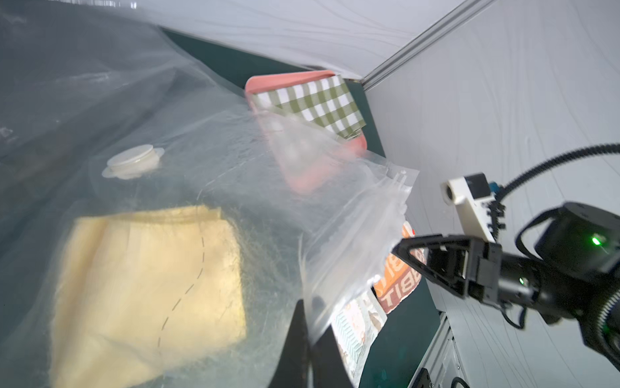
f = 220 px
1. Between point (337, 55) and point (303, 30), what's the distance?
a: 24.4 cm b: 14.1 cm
b
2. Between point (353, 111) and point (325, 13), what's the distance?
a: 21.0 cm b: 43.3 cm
a
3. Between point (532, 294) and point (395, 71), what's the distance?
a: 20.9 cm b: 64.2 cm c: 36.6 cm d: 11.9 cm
b
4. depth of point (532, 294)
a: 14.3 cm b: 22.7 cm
b
